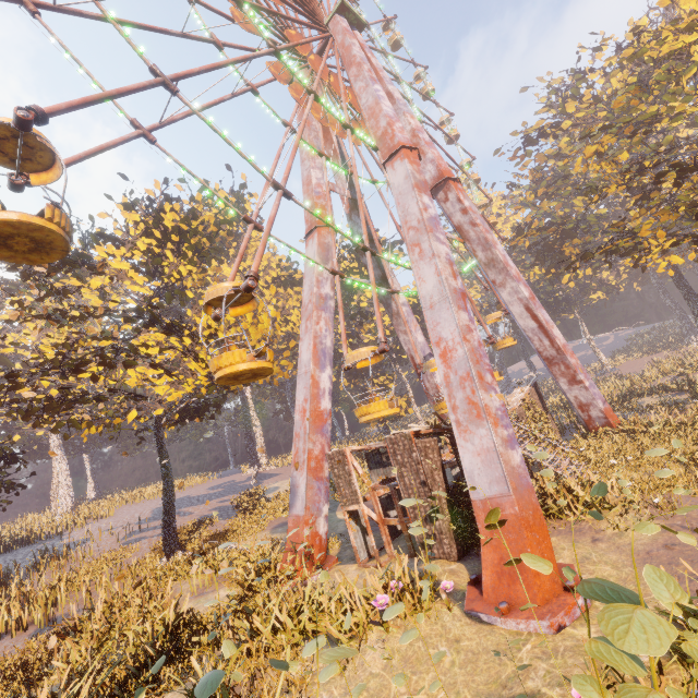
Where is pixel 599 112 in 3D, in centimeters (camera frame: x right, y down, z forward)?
(2084, -1966, 2906)

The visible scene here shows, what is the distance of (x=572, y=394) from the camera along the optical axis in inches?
743

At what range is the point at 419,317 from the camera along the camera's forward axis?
162ft

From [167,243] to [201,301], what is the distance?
4.95 meters

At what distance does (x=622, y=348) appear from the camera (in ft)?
213

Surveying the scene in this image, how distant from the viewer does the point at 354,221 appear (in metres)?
22.5

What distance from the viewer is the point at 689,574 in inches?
277

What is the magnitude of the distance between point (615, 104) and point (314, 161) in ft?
50.2

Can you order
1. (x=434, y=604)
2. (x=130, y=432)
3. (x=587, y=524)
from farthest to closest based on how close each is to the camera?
(x=130, y=432), (x=587, y=524), (x=434, y=604)

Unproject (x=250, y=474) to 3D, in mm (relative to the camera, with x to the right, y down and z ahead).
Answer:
(-12179, 15543, 43062)

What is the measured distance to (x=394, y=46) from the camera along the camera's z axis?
3619 centimetres

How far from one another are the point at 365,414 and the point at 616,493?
7.70 m

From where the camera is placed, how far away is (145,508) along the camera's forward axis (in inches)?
1341

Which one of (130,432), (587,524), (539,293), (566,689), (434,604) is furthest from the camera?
(130,432)

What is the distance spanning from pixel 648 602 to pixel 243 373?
10.0 metres

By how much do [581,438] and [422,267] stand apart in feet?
48.4

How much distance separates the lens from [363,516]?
1212 cm

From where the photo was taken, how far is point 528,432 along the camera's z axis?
14789 mm

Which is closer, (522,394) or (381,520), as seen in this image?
(381,520)

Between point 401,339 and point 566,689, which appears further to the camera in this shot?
point 401,339

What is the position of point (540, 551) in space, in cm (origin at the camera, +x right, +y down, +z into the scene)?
(420, 444, 766)

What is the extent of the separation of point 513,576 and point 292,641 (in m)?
5.25
